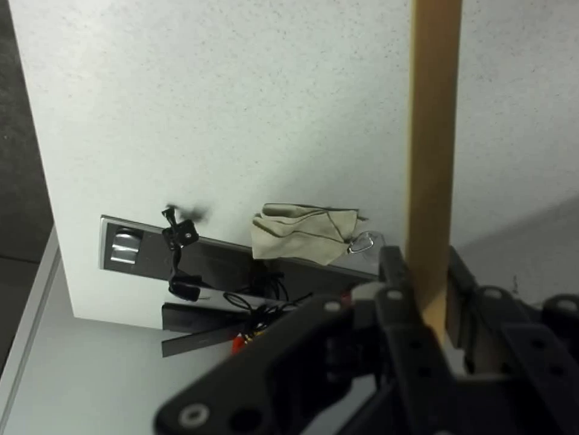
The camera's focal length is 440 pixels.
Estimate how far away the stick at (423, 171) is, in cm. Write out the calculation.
True span ≈ 1.4 cm
Edge pixels: (407, 171), (453, 173)
Span in pixels = √((453 − 407)² + (173 − 171)²) = 46 px
Depth = focal length × true span ÷ span in pixels = 440 × 1.4 ÷ 46 = 13.4 cm
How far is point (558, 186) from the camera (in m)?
0.515
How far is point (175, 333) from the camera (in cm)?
165.1
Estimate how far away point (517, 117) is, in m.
0.410
